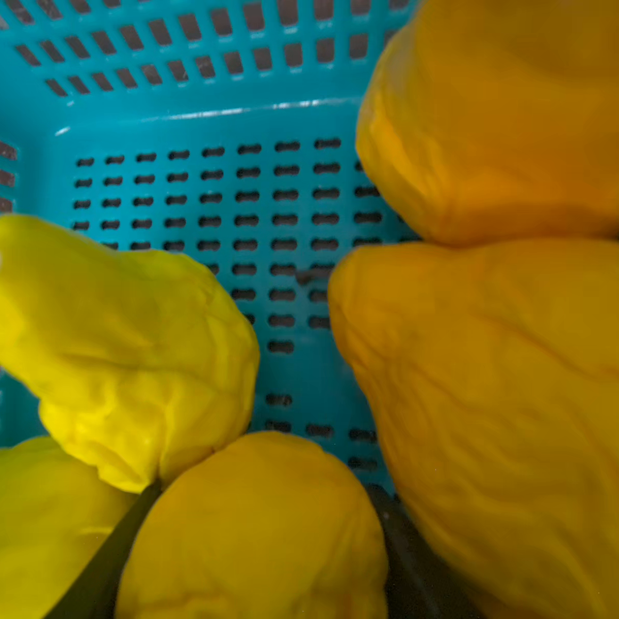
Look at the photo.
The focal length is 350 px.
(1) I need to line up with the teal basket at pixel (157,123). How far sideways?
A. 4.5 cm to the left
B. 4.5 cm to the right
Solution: A
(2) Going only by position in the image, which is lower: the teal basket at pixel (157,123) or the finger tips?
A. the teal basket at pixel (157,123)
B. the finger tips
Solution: B
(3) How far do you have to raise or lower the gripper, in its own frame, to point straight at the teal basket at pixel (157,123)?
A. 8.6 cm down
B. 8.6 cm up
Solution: B
